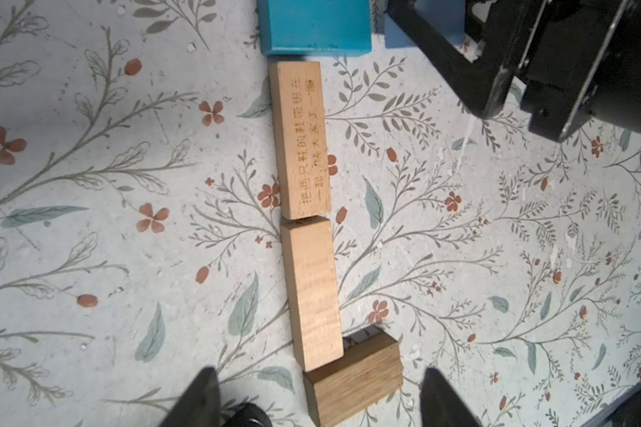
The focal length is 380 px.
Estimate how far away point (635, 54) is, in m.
0.132
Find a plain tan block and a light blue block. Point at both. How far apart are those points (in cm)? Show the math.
Plain tan block: pixel (305, 236), depth: about 19.7 cm
Light blue block: pixel (309, 20), depth: about 18.7 cm
Difference in the image plane: about 10.1 cm
Depth difference = 19.7 - 18.7 = 1.0 cm
Straight-line distance = sqrt(difference in the image plane^2 + depth difference^2) = sqrt(10.1^2 + 1.0^2) = 10.1 cm
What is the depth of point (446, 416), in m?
0.077
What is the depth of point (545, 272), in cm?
31.7
